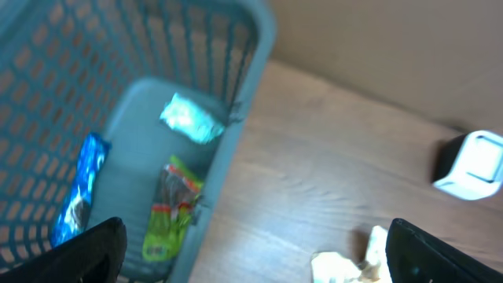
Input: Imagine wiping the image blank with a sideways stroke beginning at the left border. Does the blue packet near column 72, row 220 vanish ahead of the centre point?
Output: yes
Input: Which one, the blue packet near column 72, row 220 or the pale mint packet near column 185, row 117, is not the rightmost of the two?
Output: the blue packet
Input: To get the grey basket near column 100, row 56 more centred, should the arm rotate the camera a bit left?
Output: yes
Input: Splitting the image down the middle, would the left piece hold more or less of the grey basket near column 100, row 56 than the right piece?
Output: more
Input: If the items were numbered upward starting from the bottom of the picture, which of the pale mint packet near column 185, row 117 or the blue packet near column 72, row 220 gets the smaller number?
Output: the blue packet
